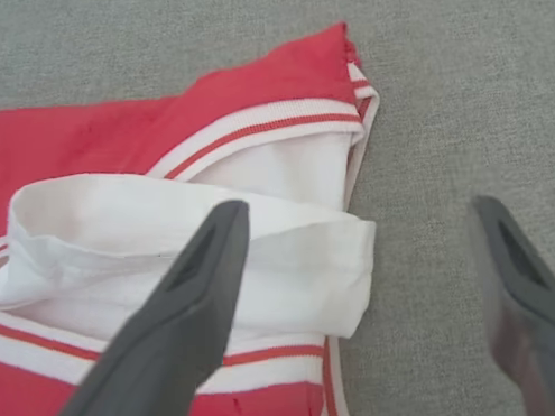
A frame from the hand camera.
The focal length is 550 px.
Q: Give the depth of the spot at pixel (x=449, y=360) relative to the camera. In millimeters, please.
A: 188 mm.
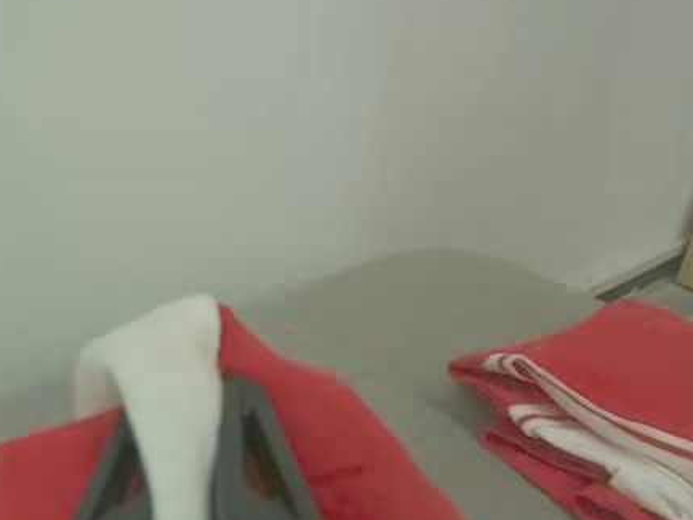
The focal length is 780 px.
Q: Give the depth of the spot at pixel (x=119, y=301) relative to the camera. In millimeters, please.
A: 600 mm.
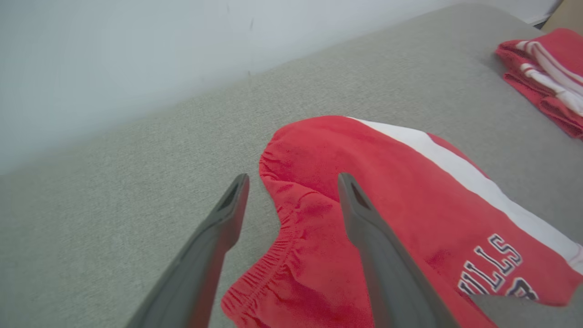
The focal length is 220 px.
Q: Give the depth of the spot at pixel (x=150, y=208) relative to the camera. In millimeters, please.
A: 208 mm.
